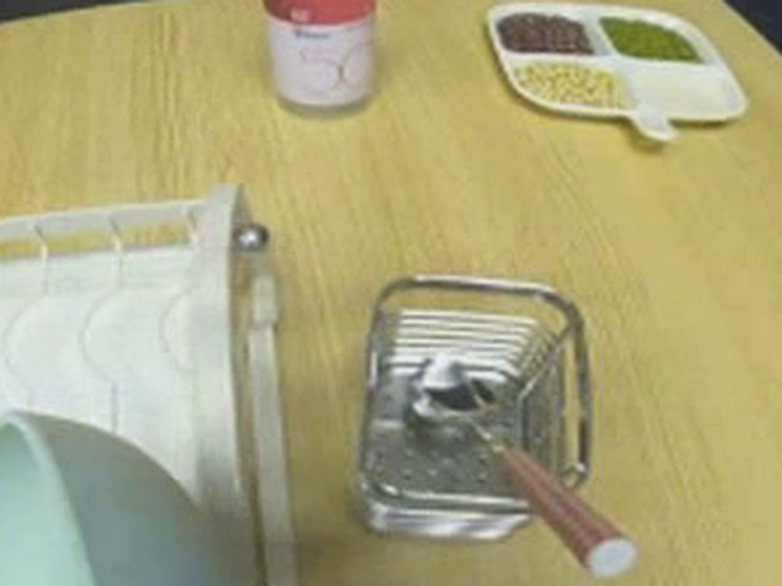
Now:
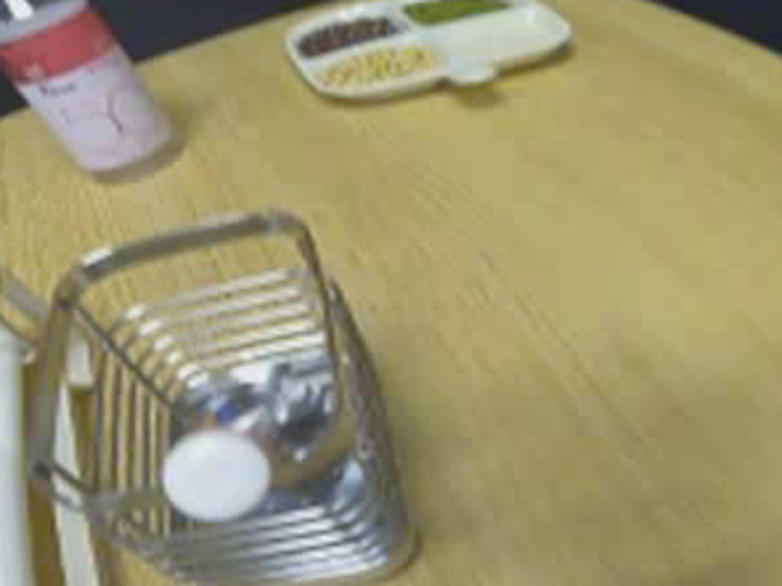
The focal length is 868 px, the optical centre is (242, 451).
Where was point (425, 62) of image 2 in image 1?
[613, 93]
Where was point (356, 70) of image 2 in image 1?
[551, 79]
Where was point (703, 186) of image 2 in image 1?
out of view
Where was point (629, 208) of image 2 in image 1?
[734, 308]
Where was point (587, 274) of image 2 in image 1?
[689, 358]
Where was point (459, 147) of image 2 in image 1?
[616, 185]
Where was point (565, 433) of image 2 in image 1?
[643, 486]
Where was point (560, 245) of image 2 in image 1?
[677, 324]
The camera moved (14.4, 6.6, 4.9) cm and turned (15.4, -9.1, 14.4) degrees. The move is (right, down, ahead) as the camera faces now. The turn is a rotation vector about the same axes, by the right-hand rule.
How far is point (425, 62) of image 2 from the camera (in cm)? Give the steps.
Match in image 1: (613, 93)
Lens distortion: too large to triangulate
Estimated depth: about 41.3 cm
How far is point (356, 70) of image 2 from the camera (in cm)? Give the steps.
Match in image 1: (551, 79)
Lens distortion: too large to triangulate
Estimated depth: about 42.6 cm
